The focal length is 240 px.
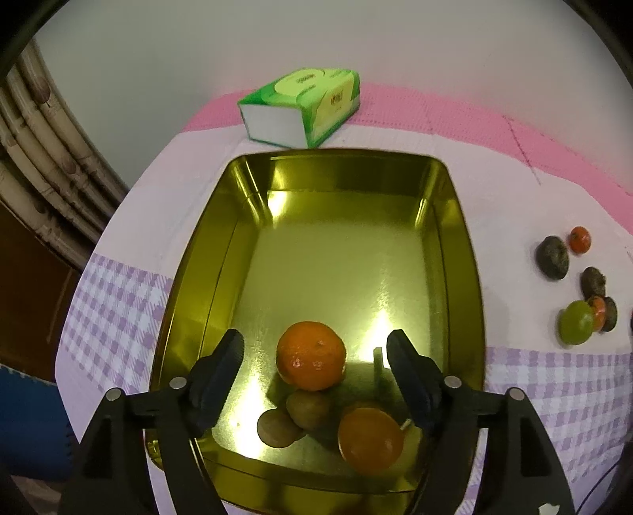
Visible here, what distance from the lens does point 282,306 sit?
6.68 inches

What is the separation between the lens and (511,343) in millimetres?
133

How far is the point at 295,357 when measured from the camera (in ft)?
0.40

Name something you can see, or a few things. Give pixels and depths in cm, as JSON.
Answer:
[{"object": "gold tin", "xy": [461, 246], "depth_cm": 13.3}, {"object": "orange", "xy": [311, 355], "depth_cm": 12.0}]

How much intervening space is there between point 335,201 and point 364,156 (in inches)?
1.95

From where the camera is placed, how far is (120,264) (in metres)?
0.21

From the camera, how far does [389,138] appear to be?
0.25 meters

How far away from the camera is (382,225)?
0.625 feet

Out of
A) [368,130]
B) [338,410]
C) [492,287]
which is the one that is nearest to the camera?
[338,410]

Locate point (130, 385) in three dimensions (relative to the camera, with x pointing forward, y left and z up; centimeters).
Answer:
(15.0, 16.2, -10.2)

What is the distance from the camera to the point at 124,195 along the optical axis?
2.552ft

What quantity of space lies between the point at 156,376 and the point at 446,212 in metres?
0.22

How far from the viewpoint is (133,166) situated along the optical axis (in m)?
0.66

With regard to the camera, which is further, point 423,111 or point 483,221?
point 423,111

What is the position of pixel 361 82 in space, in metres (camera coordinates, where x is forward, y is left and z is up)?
(0.326, -0.080, 0.324)

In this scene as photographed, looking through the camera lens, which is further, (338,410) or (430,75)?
(430,75)

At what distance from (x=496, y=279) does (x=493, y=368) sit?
7.1 cm

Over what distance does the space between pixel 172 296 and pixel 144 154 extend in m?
0.78
